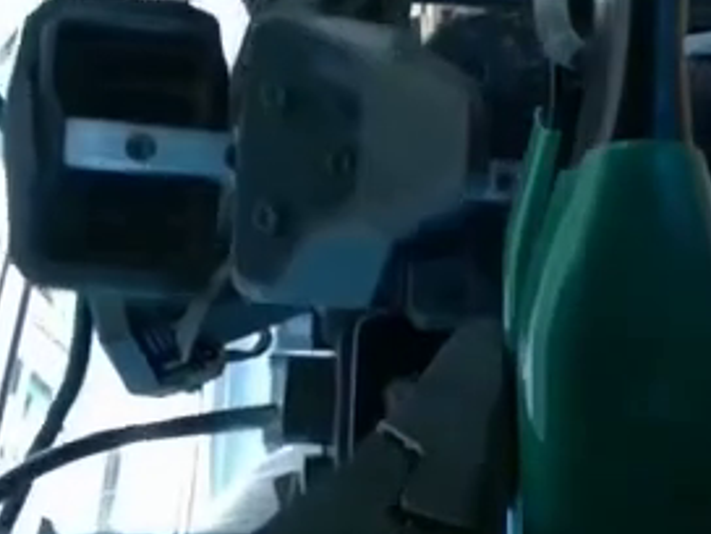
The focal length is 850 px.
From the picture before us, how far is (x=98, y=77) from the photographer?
0.188 metres

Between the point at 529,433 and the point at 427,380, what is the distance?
0.67 inches

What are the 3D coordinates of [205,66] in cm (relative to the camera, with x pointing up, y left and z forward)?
(4.4, 3.2, 19.1)

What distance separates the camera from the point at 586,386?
68 mm

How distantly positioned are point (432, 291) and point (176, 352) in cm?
7.1

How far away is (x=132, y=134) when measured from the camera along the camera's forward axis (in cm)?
19.0

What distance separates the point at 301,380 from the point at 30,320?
2.879 metres

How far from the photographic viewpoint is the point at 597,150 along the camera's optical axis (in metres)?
0.070

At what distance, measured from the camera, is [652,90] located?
2.70 inches

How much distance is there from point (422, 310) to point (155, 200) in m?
0.064

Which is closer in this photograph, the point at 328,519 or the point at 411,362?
the point at 328,519

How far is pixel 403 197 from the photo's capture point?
0.560 ft

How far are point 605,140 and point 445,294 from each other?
0.133m

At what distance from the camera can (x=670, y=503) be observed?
6.6 cm

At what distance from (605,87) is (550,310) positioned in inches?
0.78

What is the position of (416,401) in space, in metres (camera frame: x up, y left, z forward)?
(-0.013, -0.006, 0.081)

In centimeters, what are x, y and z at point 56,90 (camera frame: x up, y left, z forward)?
(3.7, 6.1, 18.6)

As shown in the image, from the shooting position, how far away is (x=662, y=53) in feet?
0.226

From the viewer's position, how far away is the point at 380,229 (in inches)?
6.83
